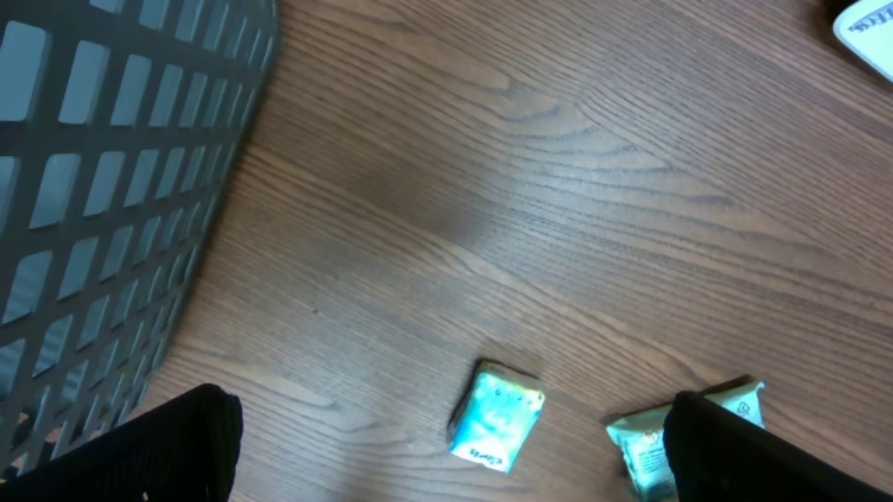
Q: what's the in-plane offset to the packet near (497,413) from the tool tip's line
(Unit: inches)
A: Right: 1.4 inches / down: 7.3 inches
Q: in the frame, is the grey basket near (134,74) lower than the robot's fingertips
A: No
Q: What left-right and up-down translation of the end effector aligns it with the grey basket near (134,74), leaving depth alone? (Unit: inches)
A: Left: 4.4 inches / up: 2.3 inches
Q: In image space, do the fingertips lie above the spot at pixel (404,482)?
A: Yes
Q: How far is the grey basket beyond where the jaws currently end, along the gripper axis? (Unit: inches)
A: 3.9 inches
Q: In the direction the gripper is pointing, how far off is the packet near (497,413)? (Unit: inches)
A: 7.1 inches
